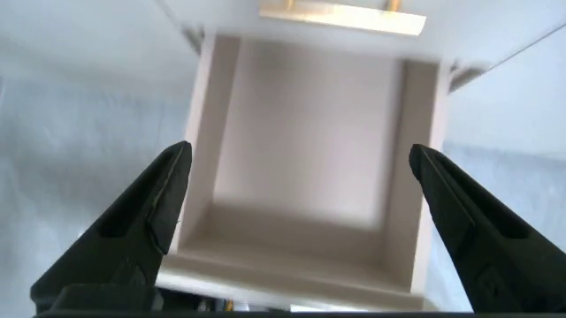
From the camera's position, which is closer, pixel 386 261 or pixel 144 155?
pixel 386 261

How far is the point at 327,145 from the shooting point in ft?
1.759

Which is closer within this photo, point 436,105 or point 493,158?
point 436,105

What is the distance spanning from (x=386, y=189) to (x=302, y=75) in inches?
10.16

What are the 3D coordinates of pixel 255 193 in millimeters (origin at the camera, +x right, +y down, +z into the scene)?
(-49, 63, 531)

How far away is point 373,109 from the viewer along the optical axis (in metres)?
0.528

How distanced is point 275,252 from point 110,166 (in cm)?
70.6

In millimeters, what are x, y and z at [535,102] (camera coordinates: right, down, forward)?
(371, -85, 419)

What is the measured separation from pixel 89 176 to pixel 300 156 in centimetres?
76.5

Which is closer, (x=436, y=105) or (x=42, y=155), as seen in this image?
(x=436, y=105)

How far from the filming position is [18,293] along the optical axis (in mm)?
931

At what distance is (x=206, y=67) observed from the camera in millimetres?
405

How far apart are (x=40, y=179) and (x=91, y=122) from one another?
0.255 metres

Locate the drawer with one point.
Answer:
[203, 160]

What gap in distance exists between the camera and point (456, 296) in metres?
0.806

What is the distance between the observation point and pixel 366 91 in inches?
20.66

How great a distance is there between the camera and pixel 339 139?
0.535 m

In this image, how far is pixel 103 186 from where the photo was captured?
92.3cm
